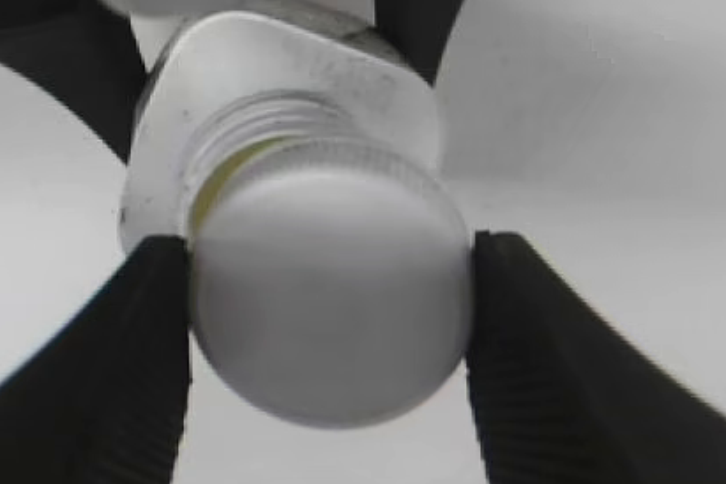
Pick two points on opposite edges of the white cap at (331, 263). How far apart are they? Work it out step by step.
True size ≈ 4.0 cm
Endpoints: (329, 140), (335, 426)
Size in the image = √((335 − 329)² + (426 − 140)²) = 286 px
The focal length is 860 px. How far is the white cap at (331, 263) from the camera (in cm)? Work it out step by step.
Distance = focal length × true size ÷ size in the image = 860 × 4.0 ÷ 286 = 12.0 cm
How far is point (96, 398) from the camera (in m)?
0.080
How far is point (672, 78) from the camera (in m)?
0.289
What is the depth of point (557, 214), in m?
0.296
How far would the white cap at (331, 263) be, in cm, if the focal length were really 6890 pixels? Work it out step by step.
Distance = focal length × true size ÷ size in the image = 6890 × 4.0 ÷ 286 = 96.4 cm
